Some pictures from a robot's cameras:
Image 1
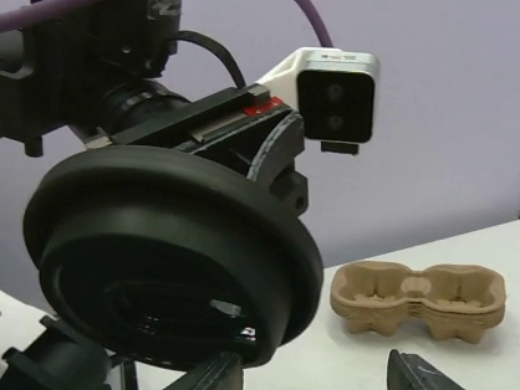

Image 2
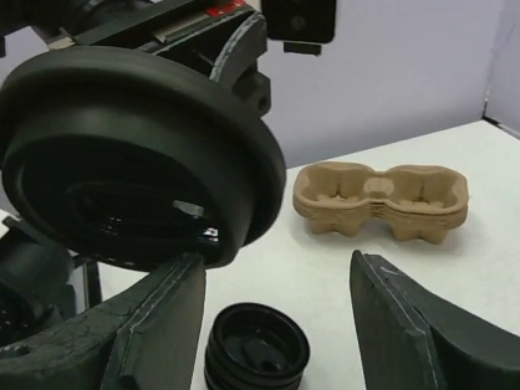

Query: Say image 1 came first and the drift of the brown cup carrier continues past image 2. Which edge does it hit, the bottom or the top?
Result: the top
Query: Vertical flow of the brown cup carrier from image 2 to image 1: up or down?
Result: down
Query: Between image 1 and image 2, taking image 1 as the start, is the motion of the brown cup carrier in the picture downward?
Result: no
